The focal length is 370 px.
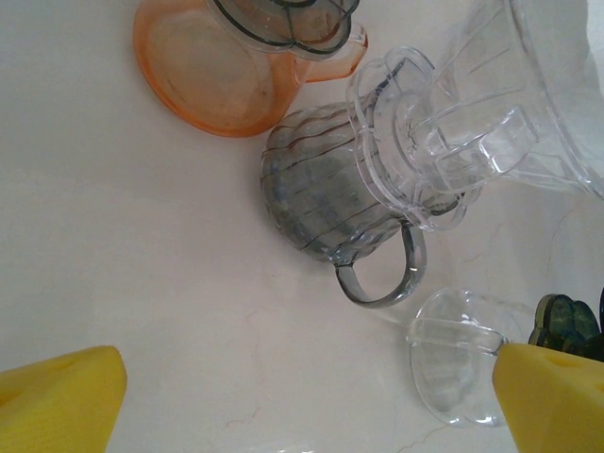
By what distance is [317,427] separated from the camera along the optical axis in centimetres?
23.6

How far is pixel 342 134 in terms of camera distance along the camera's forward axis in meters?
0.187

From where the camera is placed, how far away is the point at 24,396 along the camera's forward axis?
0.067 meters

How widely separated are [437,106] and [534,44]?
0.151 feet

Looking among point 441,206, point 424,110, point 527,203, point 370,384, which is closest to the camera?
point 424,110

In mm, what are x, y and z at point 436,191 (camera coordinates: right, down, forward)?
(64, -17, 176)

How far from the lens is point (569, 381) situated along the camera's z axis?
0.228ft

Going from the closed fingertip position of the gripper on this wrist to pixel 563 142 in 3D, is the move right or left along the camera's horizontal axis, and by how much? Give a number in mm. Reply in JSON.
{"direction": "right", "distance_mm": 76}

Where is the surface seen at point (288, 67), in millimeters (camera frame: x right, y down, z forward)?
(-10, -110, 256)

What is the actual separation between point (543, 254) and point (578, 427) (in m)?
0.436

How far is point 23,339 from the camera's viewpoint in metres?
0.165

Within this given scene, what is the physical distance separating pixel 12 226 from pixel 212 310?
0.345 feet

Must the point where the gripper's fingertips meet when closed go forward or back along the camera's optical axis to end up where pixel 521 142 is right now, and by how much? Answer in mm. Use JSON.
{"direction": "forward", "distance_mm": 27}

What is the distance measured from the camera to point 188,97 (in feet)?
0.741

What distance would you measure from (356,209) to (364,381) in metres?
0.139

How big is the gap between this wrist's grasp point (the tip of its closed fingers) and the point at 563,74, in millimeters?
103

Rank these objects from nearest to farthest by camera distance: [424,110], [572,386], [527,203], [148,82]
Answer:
[572,386]
[424,110]
[148,82]
[527,203]

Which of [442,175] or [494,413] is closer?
[442,175]

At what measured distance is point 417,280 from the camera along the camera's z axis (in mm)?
196

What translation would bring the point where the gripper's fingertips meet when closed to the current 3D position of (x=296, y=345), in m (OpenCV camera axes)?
(-0.005, 0.042, 0.145)

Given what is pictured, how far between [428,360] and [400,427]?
57mm

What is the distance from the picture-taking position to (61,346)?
0.172 metres

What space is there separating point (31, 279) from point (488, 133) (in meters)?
0.203

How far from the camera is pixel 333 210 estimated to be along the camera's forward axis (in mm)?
202

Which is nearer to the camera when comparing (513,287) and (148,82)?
(148,82)

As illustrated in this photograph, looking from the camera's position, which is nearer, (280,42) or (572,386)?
(572,386)

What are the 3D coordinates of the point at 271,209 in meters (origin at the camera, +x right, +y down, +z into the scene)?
(-0.019, -0.010, 0.228)
